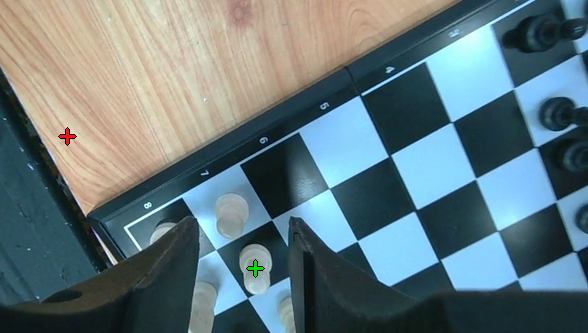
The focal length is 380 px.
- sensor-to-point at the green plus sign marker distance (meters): 0.180
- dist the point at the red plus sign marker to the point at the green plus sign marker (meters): 0.113
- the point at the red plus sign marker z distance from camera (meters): 0.179
